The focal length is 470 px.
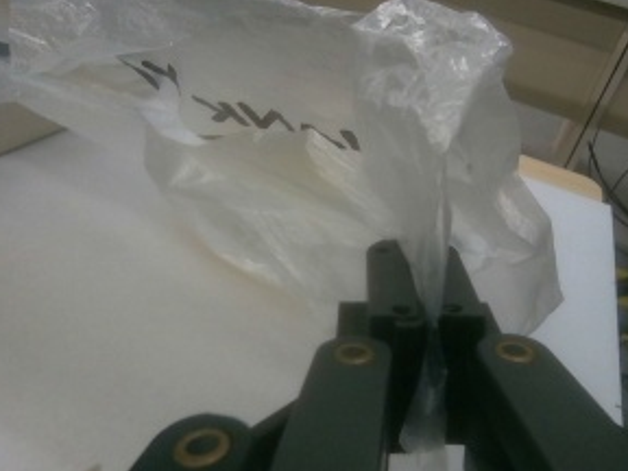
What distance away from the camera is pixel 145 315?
294mm

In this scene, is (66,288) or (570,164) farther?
(570,164)

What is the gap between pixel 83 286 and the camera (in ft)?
1.004

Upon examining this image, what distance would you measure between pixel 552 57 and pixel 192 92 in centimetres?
162.2

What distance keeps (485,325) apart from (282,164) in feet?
0.366

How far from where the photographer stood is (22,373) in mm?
258

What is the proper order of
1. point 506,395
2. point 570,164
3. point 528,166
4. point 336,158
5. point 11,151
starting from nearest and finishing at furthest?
point 506,395 < point 336,158 < point 11,151 < point 528,166 < point 570,164

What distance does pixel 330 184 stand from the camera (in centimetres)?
16.8

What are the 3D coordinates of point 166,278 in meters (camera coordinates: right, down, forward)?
(-0.094, 0.028, 0.317)

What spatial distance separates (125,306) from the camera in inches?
11.70

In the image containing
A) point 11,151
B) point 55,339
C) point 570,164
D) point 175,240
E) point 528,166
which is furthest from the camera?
point 570,164

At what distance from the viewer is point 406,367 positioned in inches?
3.18

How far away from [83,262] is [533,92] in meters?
1.618

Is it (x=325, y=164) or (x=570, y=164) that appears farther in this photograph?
(x=570, y=164)

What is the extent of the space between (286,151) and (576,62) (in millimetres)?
1620

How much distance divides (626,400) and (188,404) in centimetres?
118.6

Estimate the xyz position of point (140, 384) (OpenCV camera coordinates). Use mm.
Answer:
(-91, 79, 259)

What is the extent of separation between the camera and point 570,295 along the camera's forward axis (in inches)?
13.35

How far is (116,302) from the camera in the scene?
0.299 meters

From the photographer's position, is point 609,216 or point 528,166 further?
point 528,166

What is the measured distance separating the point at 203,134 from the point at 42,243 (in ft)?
0.669

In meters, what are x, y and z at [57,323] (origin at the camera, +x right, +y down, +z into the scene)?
(-0.145, 0.051, 0.284)

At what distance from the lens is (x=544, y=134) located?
89.42 inches
